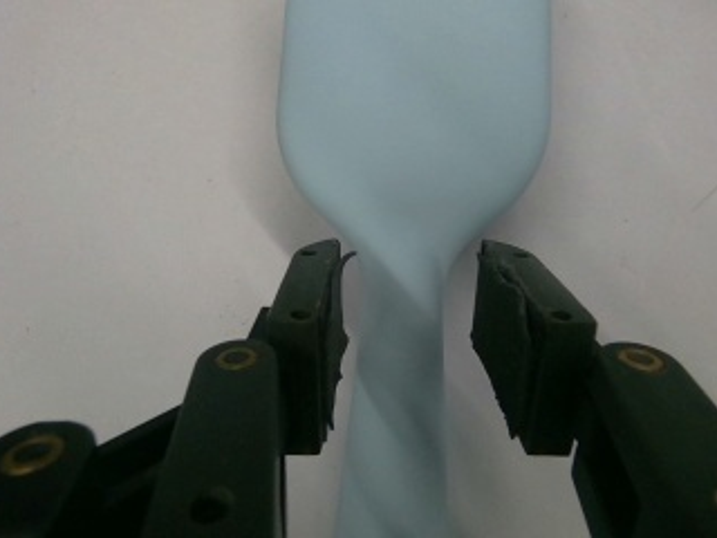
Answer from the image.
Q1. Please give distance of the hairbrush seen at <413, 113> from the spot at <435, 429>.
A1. 7.2 cm

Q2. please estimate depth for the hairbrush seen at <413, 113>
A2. 10.8 cm

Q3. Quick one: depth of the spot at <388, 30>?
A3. 10.7 cm

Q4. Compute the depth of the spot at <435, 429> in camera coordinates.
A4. 11.1 cm

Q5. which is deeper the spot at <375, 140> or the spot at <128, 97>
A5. The spot at <128, 97>

